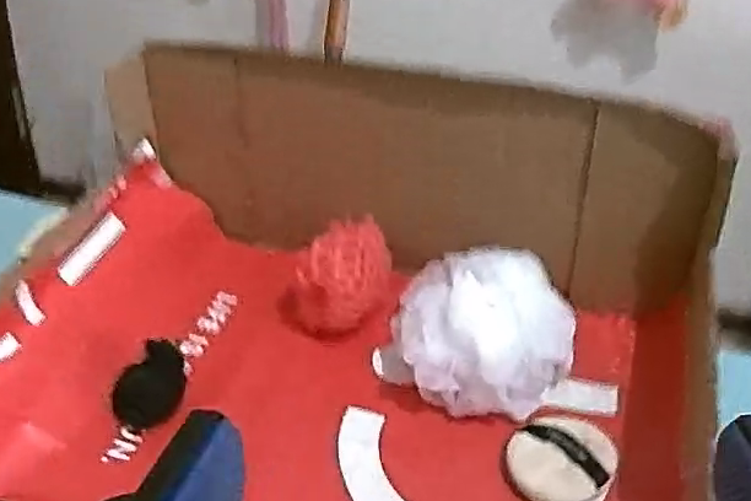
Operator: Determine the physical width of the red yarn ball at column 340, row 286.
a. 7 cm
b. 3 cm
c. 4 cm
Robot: a. 7 cm
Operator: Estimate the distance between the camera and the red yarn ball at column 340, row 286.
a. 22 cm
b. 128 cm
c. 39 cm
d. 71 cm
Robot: c. 39 cm
